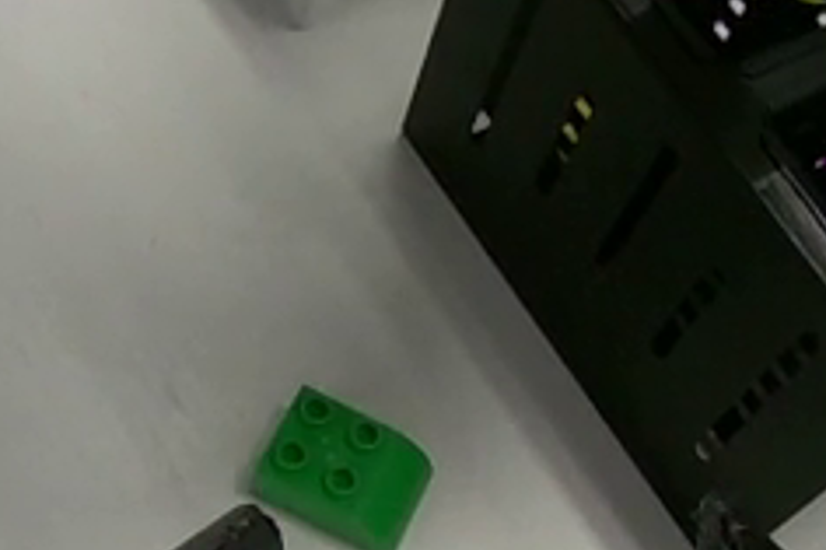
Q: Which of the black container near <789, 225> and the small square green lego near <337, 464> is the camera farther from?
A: the small square green lego
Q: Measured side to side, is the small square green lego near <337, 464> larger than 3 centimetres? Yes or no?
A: yes
